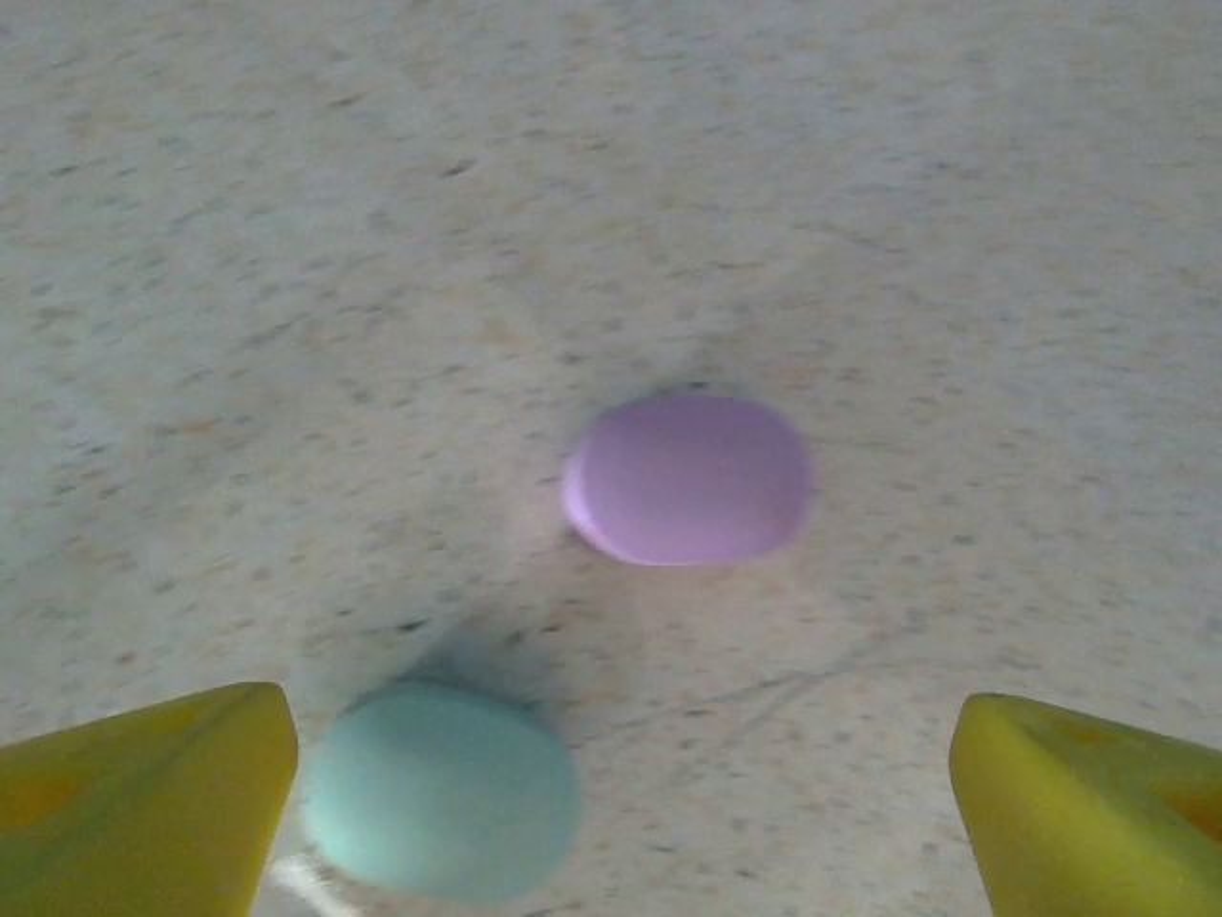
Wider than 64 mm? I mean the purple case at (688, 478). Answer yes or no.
No
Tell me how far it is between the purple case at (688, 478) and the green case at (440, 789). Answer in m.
0.086 m
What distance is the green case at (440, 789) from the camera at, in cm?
15.5 cm
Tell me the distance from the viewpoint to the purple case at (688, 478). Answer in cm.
17.5 cm
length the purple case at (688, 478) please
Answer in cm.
6.1 cm
